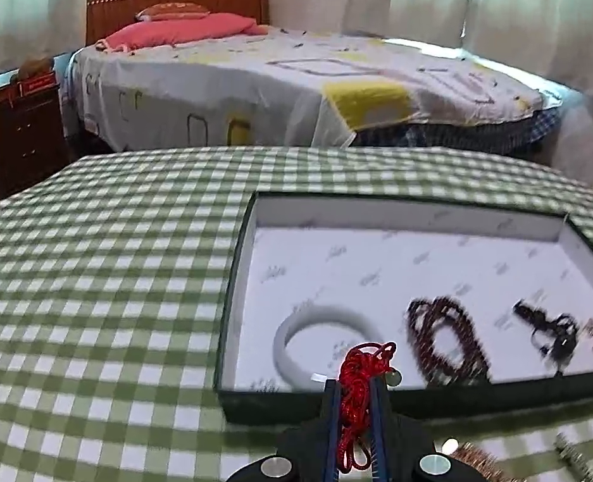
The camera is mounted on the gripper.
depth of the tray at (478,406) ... 18.6 cm
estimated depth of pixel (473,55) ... 160.4 cm
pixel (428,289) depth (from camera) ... 28.8 cm
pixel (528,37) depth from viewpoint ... 132.9 cm
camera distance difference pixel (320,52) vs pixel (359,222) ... 79.7 cm
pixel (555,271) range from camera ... 31.5 cm
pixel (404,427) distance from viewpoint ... 8.2 cm
